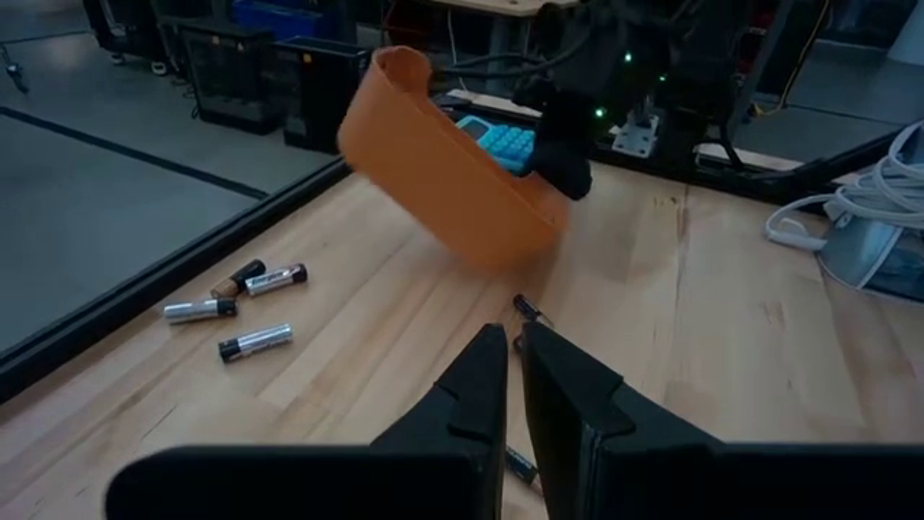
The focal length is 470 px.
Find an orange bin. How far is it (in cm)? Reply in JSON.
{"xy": [495, 214], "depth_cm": 37.3}
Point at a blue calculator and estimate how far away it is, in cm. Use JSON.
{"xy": [501, 139], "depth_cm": 63.2}
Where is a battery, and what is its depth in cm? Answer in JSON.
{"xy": [275, 337], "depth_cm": 33.9}
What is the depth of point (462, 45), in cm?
294.5
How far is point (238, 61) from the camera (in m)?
2.46
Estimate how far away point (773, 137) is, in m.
2.98
